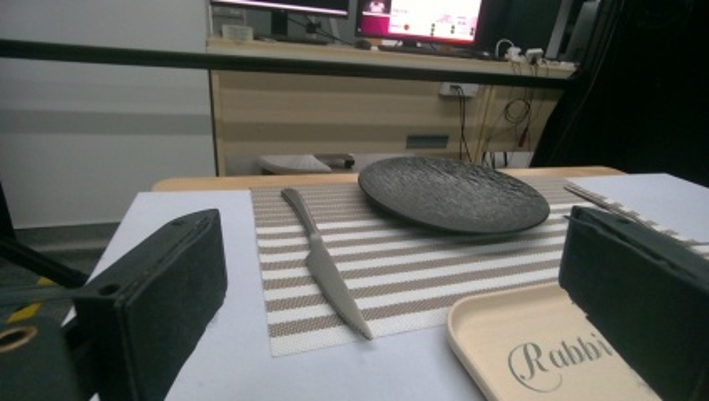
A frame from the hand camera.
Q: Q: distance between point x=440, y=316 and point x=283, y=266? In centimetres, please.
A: They're about 12.3cm apart.
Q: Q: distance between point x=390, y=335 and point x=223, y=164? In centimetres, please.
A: They're about 132.2cm apart.
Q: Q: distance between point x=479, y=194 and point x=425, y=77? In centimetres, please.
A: They're about 87.2cm apart.
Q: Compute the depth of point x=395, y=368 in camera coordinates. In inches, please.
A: That's 8.0in.
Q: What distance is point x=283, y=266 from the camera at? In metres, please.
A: About 0.283m.
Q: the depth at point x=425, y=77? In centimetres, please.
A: The depth is 120.2cm.
